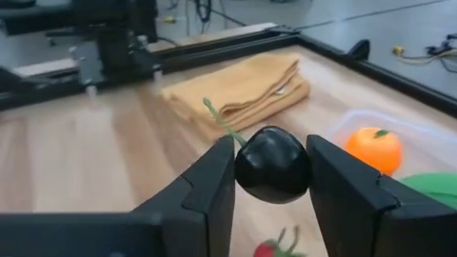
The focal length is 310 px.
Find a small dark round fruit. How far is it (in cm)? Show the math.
Location: (272, 159)
Edges: (247, 141), (301, 195)
Apparent size = √((301 − 247)² + (195 − 141)²) = 76 px
Physical size ≈ 2.4 cm
Depth = focal length × physical size ÷ apparent size = 310 × 2.4 ÷ 76 = 9.8 cm
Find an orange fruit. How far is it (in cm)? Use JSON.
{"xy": [374, 145], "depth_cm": 29.0}
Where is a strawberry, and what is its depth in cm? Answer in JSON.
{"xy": [268, 248], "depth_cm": 22.0}
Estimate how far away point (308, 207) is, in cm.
28.5
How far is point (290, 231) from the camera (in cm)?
26.5
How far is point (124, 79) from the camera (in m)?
0.51
